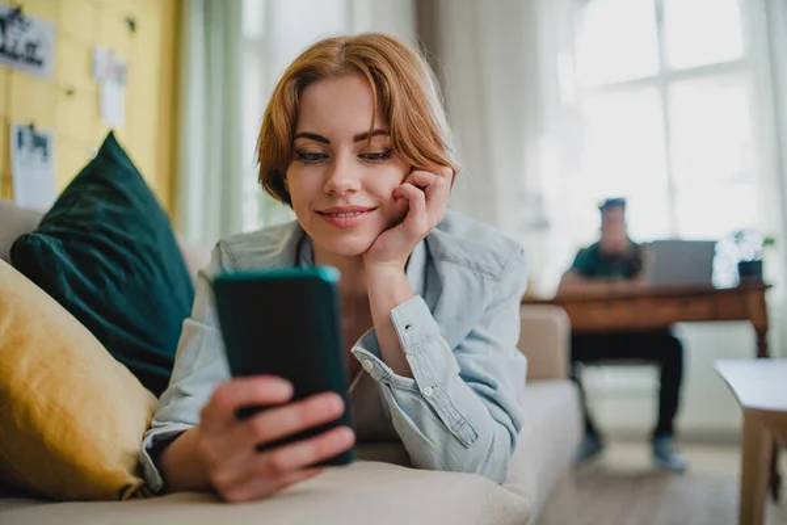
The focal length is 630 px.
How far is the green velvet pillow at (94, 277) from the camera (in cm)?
87.2
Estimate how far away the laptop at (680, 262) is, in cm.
249.0
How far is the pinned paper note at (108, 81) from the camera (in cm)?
284.6
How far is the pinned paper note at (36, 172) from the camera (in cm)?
250.4
